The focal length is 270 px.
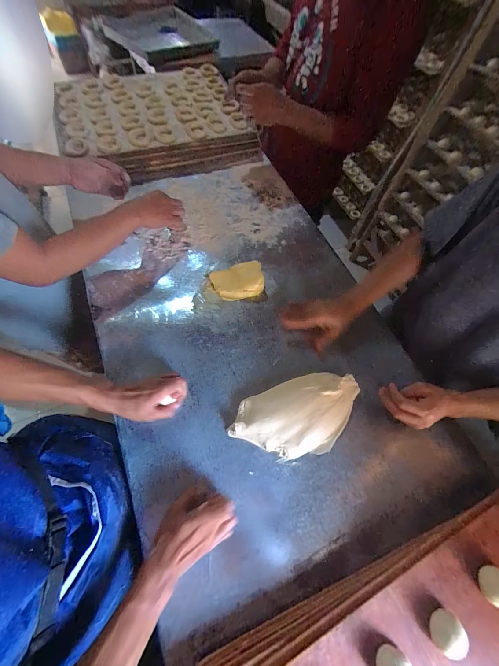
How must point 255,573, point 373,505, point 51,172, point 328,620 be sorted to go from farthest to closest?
point 51,172
point 373,505
point 255,573
point 328,620

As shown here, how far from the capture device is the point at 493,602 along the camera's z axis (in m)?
0.370

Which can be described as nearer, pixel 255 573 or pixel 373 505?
pixel 255 573

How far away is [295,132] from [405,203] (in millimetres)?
999

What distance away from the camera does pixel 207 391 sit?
1.753 feet

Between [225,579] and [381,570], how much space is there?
235mm

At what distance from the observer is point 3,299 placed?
2.074 feet

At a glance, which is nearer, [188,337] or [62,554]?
[62,554]

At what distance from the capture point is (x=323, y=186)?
3.845ft

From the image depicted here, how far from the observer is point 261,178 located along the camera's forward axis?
880 millimetres

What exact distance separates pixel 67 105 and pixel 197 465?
1.237 metres

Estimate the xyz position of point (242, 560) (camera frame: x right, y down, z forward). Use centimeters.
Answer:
(-1.1, 35.8, 42.1)

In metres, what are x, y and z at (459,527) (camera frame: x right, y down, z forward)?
(0.330, 0.305, 0.419)

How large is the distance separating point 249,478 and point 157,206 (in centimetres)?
65.9

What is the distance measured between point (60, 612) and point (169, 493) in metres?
0.172

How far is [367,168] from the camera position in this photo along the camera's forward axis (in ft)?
5.759

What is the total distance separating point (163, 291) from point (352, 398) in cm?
48.6

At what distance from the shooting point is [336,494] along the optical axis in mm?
471

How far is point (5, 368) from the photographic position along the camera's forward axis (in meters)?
0.380

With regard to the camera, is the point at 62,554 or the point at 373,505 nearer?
the point at 62,554

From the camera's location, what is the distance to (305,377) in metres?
0.543

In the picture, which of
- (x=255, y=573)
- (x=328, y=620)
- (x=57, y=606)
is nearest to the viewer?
(x=57, y=606)

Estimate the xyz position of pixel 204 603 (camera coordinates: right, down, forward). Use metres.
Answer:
(-0.066, 0.397, 0.392)
